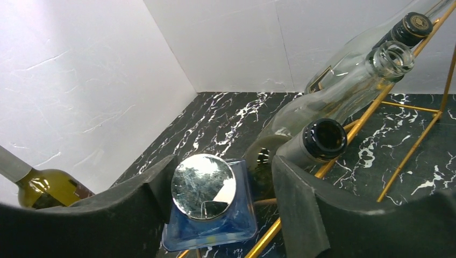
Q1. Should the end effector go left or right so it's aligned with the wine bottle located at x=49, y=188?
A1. Left

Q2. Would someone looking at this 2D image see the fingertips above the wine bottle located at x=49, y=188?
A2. Yes

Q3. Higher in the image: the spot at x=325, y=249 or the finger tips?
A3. The finger tips

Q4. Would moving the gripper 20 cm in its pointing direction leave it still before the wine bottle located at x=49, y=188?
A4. No

